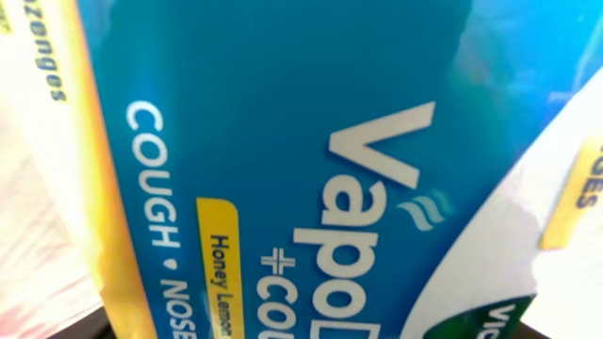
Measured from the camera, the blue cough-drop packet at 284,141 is 4 centimetres away.
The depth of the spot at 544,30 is 4 centimetres.
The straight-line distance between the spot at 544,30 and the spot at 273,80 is 3 centimetres.
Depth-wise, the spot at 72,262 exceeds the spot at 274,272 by 9 centimetres.
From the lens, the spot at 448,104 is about 4 centimetres away.
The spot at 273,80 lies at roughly 4 centimetres from the camera.
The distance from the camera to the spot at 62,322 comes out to 17 centimetres.
